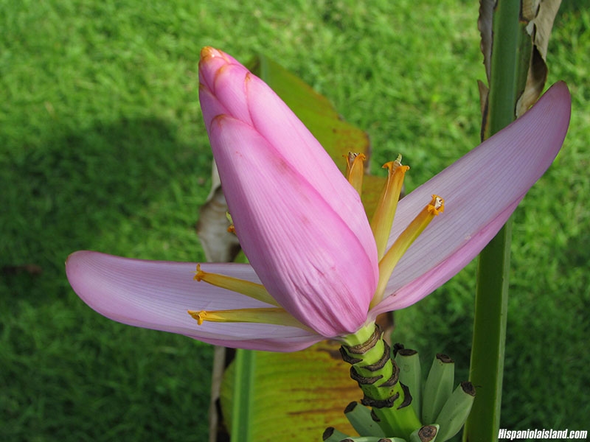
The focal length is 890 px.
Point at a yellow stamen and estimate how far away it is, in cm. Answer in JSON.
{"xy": [248, 317], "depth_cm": 29.2}
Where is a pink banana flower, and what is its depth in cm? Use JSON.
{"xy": [316, 228], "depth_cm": 26.2}
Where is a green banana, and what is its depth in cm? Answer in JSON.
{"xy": [437, 387], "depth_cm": 34.3}
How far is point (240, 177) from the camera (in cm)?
25.7
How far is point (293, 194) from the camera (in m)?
0.26
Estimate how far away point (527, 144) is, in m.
0.29
